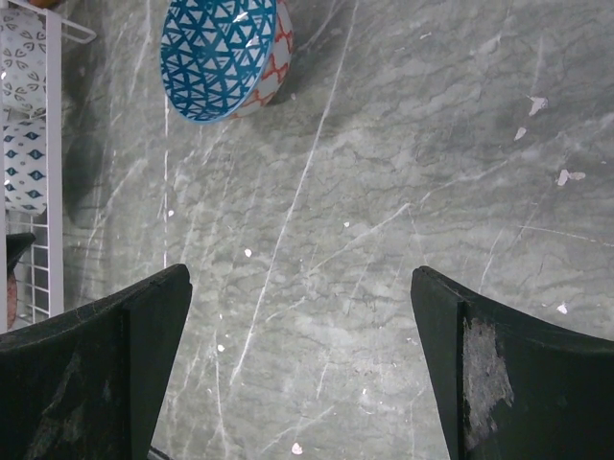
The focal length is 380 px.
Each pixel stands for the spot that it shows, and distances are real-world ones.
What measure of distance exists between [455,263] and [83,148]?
1.555 feet

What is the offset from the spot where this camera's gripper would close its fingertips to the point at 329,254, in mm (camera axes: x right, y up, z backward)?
(14, -3, -122)

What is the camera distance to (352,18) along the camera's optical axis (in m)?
0.26

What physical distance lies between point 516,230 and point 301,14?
0.708ft

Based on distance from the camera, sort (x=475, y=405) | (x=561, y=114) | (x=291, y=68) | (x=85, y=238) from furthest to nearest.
(x=85, y=238) → (x=291, y=68) → (x=561, y=114) → (x=475, y=405)

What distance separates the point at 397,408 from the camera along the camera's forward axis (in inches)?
9.60

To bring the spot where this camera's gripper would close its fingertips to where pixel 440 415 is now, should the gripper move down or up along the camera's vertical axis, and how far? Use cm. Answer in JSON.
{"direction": "down", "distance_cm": 4.3}

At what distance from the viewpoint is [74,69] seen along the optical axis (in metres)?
0.49

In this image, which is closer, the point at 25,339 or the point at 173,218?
the point at 25,339

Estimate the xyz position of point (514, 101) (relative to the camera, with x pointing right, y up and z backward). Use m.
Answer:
(0.109, 0.069, -0.203)

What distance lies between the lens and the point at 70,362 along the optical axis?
7.3cm

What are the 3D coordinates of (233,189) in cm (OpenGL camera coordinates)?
(-7.0, 3.3, -32.6)

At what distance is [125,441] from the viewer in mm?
96

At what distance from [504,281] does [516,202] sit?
0.04 metres

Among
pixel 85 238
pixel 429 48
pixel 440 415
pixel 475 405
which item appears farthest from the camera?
pixel 85 238

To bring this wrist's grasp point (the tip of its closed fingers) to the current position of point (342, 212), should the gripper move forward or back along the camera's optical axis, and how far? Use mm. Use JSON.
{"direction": "forward", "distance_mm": 115}

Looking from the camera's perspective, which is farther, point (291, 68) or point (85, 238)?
point (85, 238)

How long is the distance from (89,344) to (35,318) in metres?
0.57

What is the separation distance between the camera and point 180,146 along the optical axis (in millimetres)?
366

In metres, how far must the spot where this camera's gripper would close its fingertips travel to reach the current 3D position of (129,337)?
0.07

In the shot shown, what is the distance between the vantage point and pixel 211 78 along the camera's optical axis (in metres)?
0.30

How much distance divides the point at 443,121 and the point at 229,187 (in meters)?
0.18

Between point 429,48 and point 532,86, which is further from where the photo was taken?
point 429,48

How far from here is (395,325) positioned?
0.24 m

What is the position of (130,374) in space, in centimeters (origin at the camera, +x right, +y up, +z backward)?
(-4.8, -3.8, -9.8)

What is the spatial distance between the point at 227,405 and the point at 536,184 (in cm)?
30.0

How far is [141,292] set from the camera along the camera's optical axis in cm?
10.7
